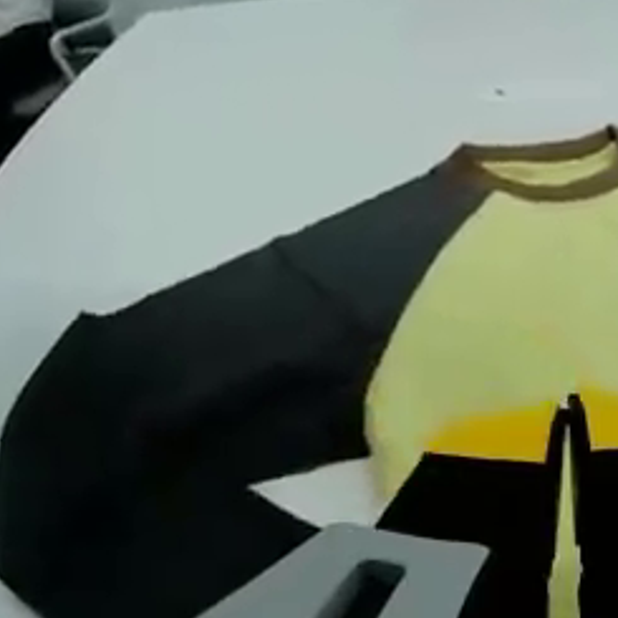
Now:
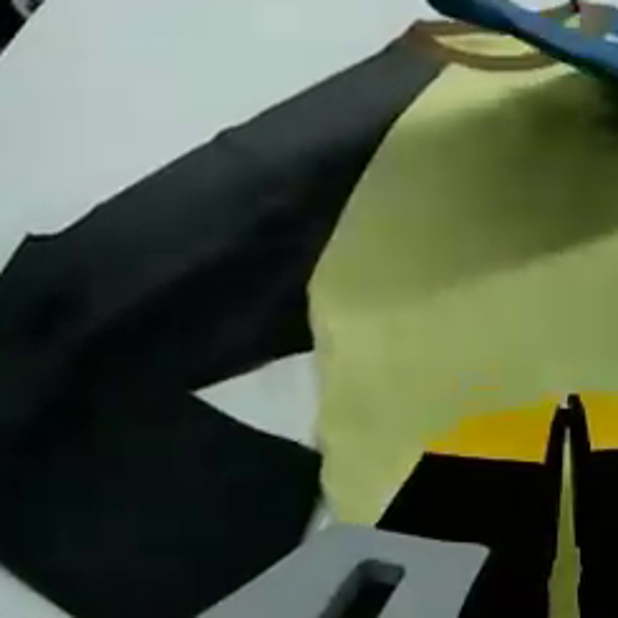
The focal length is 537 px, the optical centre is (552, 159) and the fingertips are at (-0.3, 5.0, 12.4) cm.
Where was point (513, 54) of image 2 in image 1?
[554, 183]
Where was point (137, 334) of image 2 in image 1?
[192, 425]
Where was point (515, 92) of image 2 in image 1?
[557, 218]
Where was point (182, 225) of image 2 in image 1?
[235, 326]
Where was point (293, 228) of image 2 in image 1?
[346, 340]
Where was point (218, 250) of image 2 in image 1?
[271, 355]
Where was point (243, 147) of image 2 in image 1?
[296, 257]
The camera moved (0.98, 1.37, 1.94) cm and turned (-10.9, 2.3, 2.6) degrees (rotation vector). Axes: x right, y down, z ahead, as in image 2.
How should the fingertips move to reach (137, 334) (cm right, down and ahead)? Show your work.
In image 1: (192, 425)
Lens distortion: too large to triangulate
Depth by eye ≈ 13.7 cm
Right of the camera ≈ -14.4 cm
Down from the camera ≈ 6.1 cm
Offset = (right, down, depth) - fingertips = (-14.4, 6.1, 13.7) - (-0.3, 5.0, 12.4) = (-14.1, 1.1, 1.3) cm
If I closed now, would that point be between the fingertips? no
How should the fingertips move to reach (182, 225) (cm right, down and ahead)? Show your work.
In image 1: (235, 326)
Lens distortion: too large to triangulate
Depth by eye ≈ 18.3 cm
Right of the camera ≈ -15.3 cm
Down from the camera ≈ 2.8 cm
Offset = (right, down, depth) - fingertips = (-15.3, 2.8, 18.3) - (-0.3, 5.0, 12.4) = (-15.0, -2.2, 5.9) cm
If I closed now, would that point be between the fingertips? no
